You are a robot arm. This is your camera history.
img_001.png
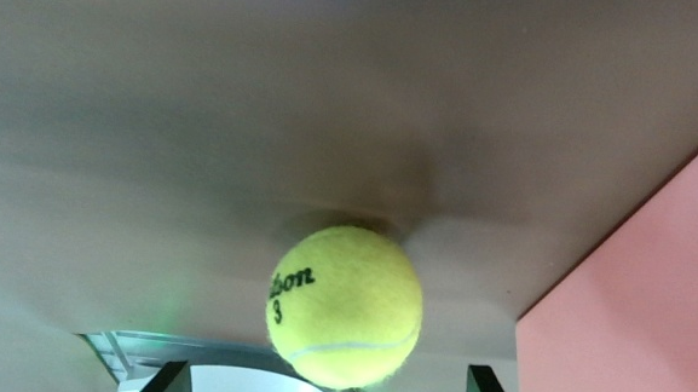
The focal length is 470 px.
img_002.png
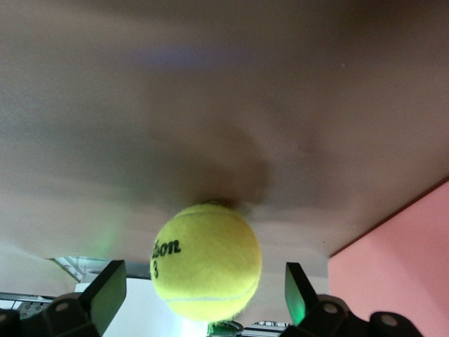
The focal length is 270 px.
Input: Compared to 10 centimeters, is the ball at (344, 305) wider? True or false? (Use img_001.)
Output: false
